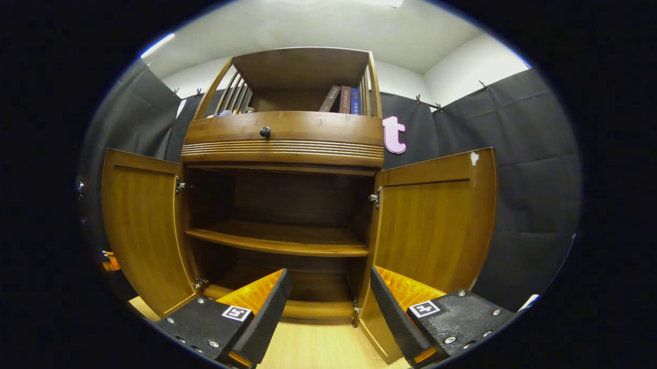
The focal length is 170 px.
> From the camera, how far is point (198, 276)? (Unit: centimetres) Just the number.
37.2
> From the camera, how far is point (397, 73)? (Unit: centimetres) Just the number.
183.1
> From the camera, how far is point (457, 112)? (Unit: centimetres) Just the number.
91.4
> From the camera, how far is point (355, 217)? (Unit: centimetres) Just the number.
66.0
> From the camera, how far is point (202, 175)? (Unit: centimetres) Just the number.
49.2
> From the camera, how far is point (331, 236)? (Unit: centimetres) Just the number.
56.8
